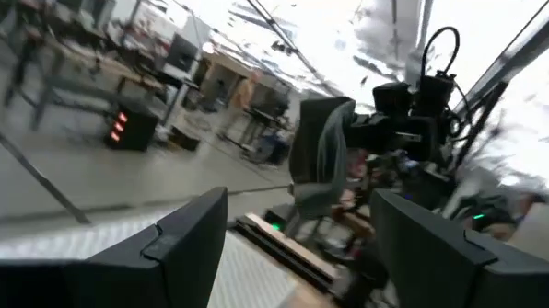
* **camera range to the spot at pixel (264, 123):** 195.4 in
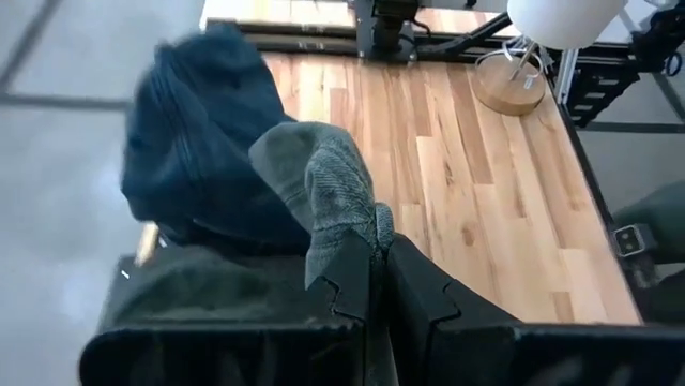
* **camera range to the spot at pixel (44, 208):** 54.5 in
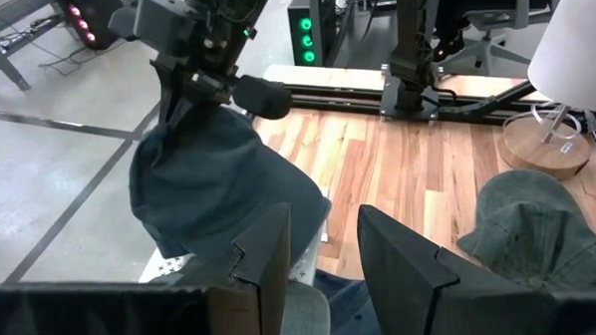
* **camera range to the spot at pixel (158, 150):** 13.9 in
